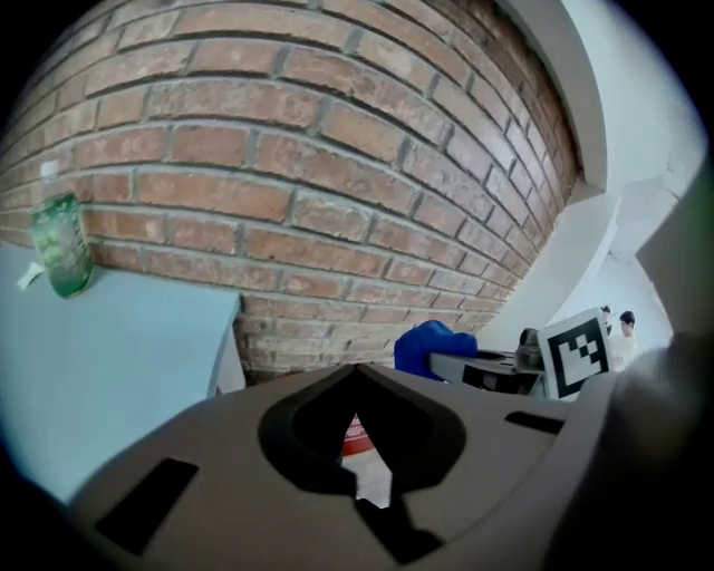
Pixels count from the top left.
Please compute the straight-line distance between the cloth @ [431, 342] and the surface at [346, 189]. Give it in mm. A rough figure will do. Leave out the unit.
231
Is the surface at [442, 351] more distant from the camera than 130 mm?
Yes
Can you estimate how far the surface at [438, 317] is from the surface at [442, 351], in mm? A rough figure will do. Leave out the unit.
324
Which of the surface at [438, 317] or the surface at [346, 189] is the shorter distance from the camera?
surface at [346, 189]
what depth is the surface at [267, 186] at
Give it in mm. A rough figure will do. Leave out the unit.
181
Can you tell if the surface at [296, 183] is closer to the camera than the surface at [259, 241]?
Yes
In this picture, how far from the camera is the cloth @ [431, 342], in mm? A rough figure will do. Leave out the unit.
198
